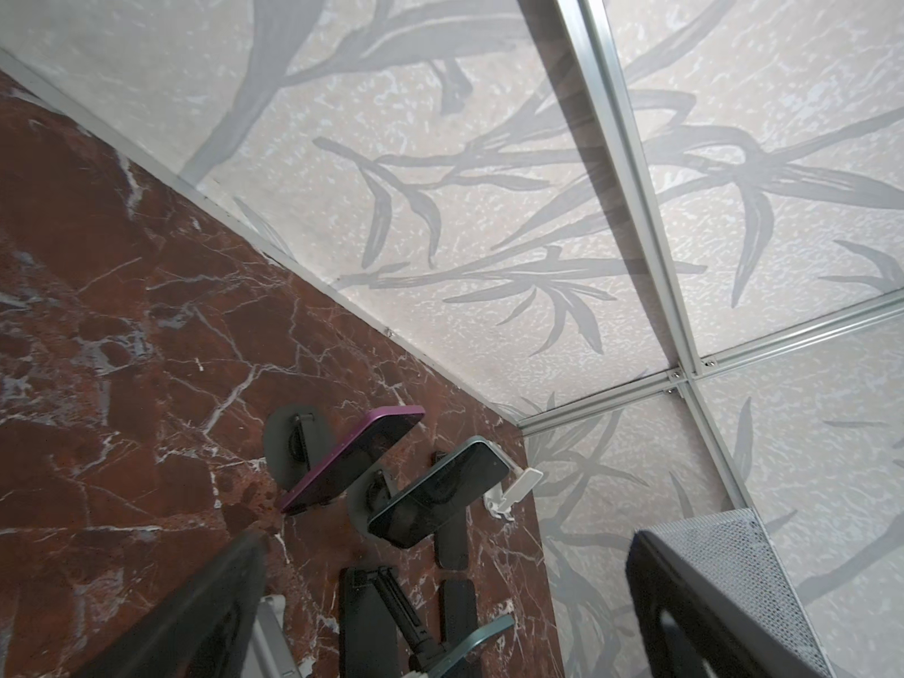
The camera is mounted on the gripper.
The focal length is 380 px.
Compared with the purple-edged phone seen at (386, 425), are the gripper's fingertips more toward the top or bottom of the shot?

bottom

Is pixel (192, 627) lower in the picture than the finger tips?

yes

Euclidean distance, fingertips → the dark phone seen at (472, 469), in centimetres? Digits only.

29.8

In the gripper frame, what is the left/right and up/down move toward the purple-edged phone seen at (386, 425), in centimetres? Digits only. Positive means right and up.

-4.7, -11.4

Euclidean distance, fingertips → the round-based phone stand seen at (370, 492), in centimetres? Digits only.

37.4

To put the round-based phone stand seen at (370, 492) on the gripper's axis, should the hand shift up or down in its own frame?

down

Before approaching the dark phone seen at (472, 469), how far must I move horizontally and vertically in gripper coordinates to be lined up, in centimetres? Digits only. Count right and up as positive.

3.0, -19.4

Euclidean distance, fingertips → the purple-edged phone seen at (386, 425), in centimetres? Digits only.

22.7

